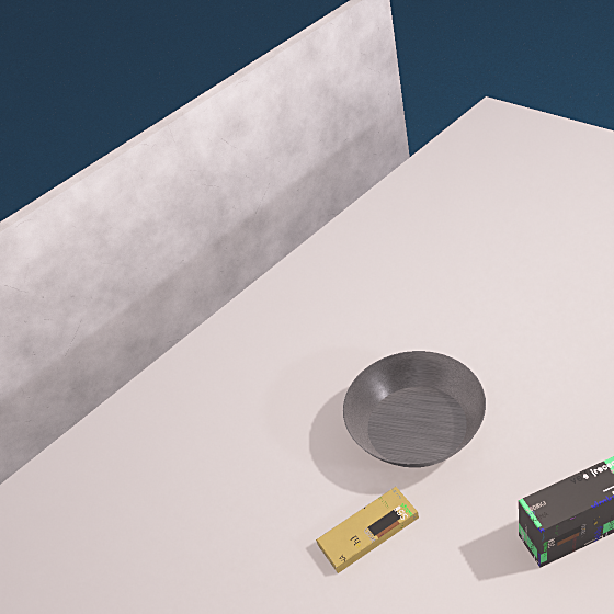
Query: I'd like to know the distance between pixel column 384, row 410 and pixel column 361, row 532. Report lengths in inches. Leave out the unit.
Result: 6
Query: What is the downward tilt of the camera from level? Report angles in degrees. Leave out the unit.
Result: 43
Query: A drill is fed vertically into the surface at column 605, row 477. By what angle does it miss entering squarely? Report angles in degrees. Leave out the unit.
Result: 0
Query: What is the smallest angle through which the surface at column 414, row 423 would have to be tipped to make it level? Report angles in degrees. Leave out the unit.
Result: 0
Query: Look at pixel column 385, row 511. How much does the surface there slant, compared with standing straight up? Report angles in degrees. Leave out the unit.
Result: 90
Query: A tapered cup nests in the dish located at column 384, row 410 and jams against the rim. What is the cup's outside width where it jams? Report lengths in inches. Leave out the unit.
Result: 5
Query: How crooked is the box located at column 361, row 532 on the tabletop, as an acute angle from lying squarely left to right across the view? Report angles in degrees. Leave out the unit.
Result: 31
